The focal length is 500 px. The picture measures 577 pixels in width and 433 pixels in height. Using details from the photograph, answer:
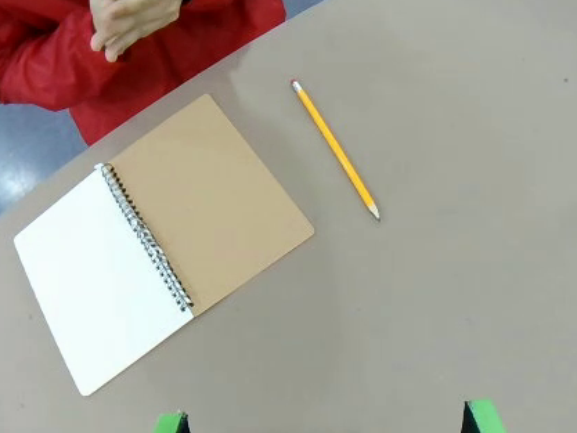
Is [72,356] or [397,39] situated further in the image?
[397,39]

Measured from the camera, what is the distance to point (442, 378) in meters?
0.399

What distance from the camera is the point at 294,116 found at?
0.518 meters

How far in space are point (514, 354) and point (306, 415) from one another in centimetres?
18.9

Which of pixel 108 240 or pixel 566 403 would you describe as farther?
pixel 108 240

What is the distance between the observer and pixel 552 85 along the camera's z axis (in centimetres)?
48.1

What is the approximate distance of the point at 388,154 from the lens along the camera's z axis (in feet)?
1.585

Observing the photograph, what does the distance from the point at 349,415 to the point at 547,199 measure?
27.4 cm

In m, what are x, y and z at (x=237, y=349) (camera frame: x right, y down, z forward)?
(-0.046, 0.120, 0.440)

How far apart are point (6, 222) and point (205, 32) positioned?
0.350 metres

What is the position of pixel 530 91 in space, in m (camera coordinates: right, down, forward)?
(0.257, -0.137, 0.482)

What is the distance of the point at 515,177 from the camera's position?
451 mm

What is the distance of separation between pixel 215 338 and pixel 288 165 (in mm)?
183

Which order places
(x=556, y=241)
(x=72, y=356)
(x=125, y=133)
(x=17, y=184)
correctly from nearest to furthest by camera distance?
(x=556, y=241) → (x=72, y=356) → (x=125, y=133) → (x=17, y=184)

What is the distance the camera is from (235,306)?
17.89 inches

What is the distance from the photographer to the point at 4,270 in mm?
519

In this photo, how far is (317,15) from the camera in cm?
56.6
